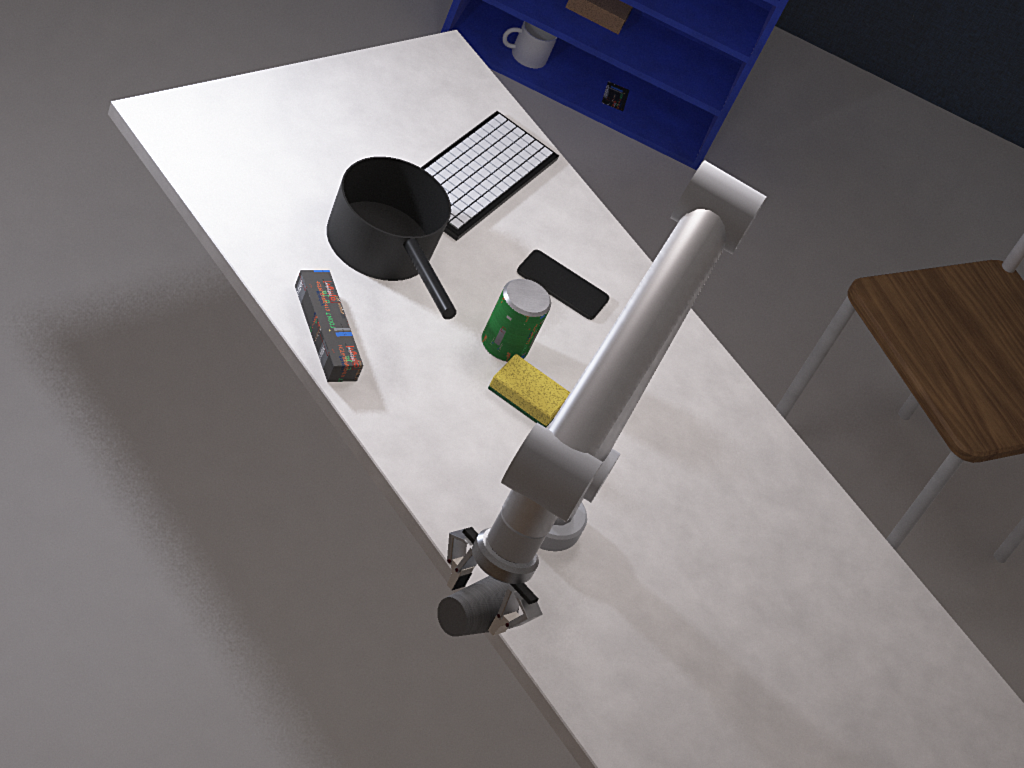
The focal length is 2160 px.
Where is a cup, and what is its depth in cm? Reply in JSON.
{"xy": [472, 608], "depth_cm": 244.2}
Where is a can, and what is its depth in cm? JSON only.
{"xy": [516, 319], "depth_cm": 312.0}
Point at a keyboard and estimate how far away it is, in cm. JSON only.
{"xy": [487, 170], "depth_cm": 343.6}
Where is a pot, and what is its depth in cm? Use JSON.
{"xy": [391, 223], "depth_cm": 329.8}
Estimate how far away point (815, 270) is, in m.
4.806
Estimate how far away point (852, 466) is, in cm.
442.6
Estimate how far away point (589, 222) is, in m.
3.459
